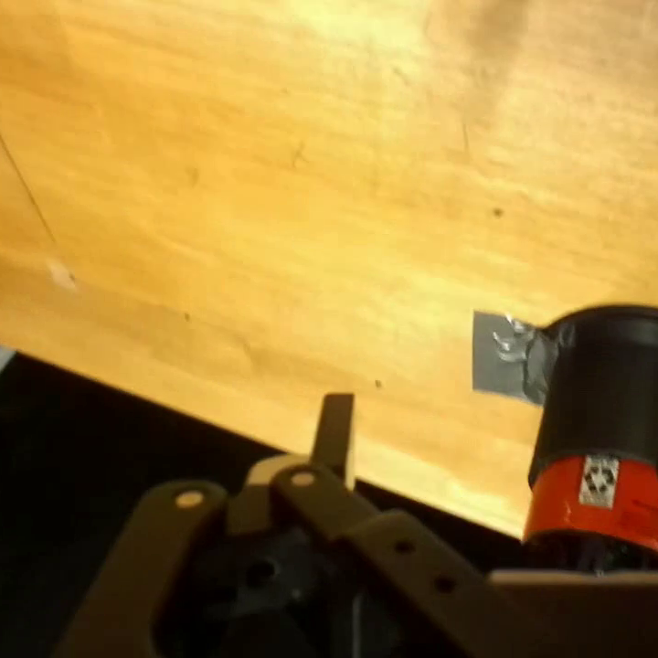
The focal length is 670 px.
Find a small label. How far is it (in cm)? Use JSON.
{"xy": [599, 478], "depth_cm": 27.3}
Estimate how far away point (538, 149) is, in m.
0.257
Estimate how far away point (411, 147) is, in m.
0.277
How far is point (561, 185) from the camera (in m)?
0.266
